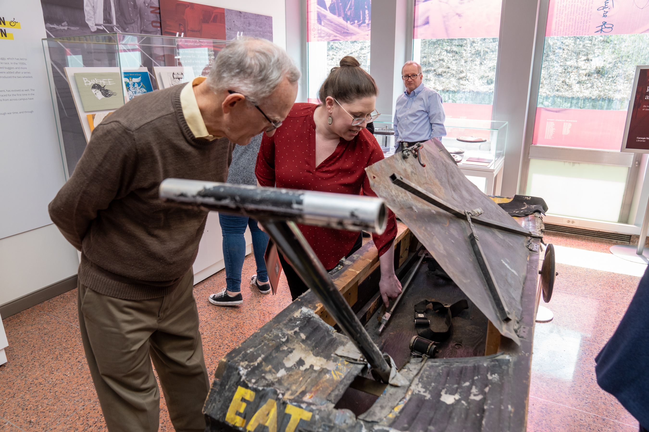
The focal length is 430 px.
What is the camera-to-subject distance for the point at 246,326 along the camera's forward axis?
2902mm

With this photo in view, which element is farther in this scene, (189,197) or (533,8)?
(533,8)

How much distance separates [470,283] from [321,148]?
793 millimetres

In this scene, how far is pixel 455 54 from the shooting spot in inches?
203

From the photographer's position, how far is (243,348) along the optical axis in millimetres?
1145

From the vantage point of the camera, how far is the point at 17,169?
2.93 metres

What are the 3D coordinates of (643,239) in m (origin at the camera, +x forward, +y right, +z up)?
(4.08, 3.01, -0.23)

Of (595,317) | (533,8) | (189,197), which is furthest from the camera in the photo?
(533,8)

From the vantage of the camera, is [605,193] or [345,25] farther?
[345,25]

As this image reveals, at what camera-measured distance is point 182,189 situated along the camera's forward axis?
0.64 meters

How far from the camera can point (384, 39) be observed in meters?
5.27

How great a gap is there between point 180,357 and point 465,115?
467cm

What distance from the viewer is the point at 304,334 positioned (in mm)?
1227

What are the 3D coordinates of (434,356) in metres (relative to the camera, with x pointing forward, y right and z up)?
(1.44, 0.37, -0.47)

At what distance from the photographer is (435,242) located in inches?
54.6

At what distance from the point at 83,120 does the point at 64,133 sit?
0.38 m

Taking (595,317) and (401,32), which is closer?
(595,317)

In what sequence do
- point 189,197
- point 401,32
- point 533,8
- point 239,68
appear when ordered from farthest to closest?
point 401,32 > point 533,8 > point 239,68 > point 189,197

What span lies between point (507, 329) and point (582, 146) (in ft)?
14.0

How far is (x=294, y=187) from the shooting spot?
1740 mm

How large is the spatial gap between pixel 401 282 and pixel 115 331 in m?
1.22

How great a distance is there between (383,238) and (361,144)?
0.39 meters

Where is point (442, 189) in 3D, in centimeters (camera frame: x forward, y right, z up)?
(178, 49, 11)
